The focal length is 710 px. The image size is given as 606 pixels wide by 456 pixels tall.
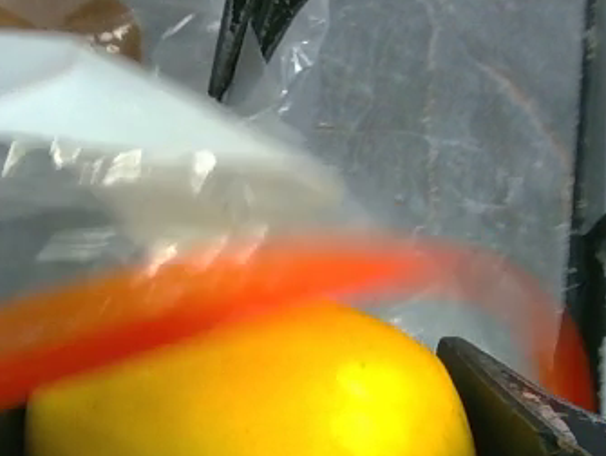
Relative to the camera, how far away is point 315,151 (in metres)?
0.287

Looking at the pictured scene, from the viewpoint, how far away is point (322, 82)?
0.316 m

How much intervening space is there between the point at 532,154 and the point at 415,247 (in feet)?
0.352

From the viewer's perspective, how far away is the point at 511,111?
0.363 meters

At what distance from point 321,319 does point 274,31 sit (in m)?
0.099

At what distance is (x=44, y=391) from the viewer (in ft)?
0.334

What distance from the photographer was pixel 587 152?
373mm

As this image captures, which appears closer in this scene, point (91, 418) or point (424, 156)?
point (91, 418)

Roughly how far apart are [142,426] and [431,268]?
194 mm

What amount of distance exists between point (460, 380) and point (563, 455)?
0.037 meters

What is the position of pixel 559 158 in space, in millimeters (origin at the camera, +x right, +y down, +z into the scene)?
(125, -34, 355)

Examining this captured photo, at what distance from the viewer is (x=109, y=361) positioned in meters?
0.101

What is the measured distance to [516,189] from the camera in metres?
0.325

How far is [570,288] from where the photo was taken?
12.11 inches

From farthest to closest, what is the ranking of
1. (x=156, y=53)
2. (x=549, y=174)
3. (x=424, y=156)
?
(x=549, y=174) > (x=424, y=156) > (x=156, y=53)

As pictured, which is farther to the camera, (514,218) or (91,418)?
(514,218)

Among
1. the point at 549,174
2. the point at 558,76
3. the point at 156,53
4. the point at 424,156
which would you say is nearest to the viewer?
the point at 156,53

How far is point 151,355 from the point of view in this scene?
0.100 metres

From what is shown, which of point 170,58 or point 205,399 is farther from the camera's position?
point 170,58

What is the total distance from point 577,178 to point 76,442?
1.030ft

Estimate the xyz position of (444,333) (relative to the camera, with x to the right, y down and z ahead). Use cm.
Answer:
(5.0, 3.8, 25.5)

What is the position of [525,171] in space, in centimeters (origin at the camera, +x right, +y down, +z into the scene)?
(10.3, -2.6, 33.7)
